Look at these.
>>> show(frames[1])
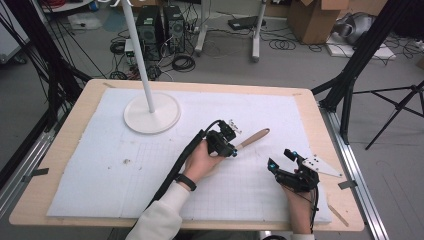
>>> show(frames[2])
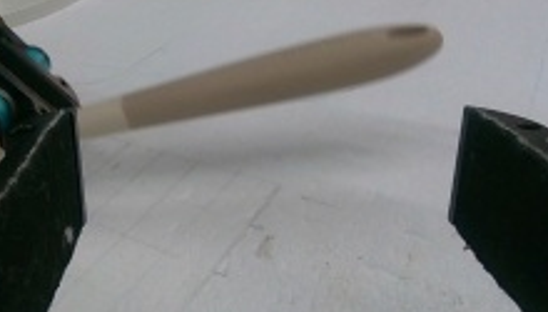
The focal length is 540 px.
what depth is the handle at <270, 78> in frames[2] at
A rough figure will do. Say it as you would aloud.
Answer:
Twenty centimetres.
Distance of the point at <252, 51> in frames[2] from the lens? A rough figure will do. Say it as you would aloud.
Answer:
Thirty-one centimetres.
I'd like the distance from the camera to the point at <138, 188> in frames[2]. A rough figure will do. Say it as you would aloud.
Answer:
Twenty-one centimetres.
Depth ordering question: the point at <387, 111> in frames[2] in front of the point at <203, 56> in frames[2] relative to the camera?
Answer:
Yes.
